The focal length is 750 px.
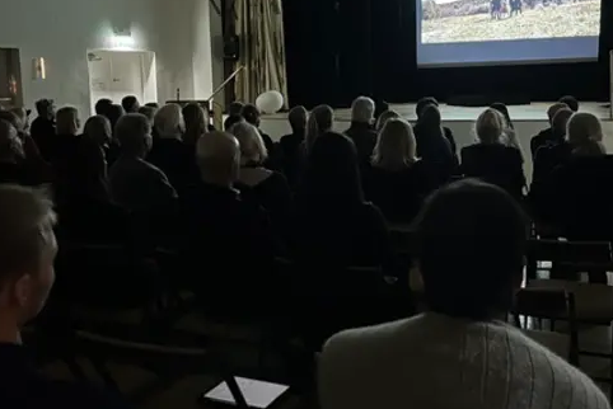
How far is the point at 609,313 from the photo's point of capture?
326cm

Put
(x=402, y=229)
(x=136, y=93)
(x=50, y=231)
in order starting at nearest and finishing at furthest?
(x=50, y=231), (x=402, y=229), (x=136, y=93)

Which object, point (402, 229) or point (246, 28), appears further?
point (246, 28)

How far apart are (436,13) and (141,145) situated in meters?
8.46

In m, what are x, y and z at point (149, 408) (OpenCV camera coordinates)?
(-0.63, 0.82, 3.11)

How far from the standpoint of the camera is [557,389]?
125 cm

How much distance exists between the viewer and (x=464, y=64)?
1156 centimetres

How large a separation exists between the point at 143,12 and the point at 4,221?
39.8ft

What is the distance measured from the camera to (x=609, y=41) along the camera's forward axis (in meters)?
10.2

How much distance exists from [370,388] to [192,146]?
4195 mm

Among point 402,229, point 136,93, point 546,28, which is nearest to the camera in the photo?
point 402,229

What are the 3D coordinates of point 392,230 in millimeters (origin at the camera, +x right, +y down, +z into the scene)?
(431, 130, 3746)

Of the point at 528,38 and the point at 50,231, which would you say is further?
the point at 528,38

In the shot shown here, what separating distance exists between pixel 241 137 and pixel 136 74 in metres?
8.83

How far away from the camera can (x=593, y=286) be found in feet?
11.9

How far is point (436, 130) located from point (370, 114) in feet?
1.97

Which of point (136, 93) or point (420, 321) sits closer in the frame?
point (420, 321)

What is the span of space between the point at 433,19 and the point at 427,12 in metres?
0.16

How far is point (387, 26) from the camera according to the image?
12.2 metres

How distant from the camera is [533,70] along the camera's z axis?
11015 millimetres

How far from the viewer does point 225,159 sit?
10.5 ft

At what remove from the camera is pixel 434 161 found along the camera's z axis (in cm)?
564

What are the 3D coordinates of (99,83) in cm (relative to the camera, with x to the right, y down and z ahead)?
(-338, -200, 1244)
